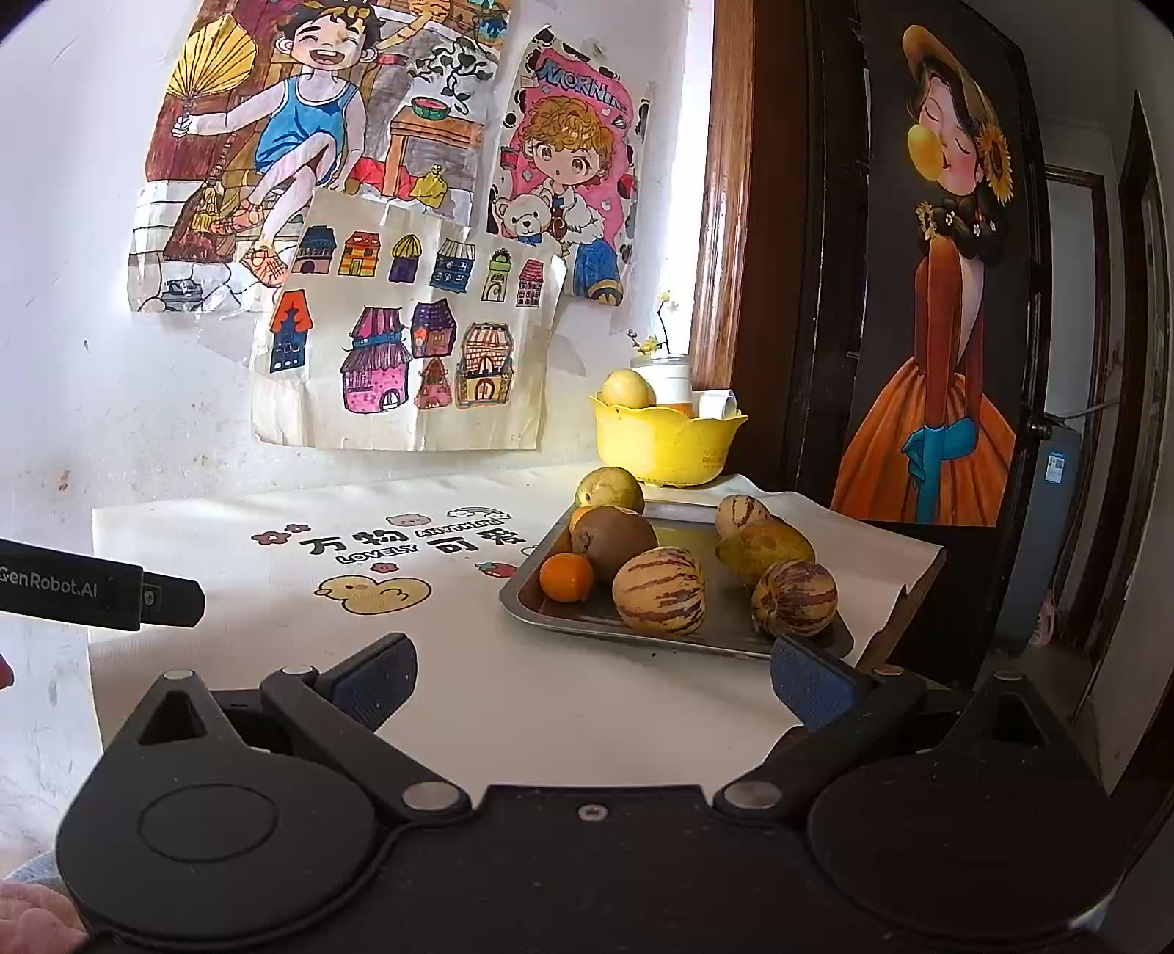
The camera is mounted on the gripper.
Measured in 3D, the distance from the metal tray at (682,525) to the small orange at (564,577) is 0.227 m.
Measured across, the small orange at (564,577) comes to 0.034 m.
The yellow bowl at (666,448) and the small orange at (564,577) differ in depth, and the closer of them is the small orange.
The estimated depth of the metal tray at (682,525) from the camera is 0.533 m.
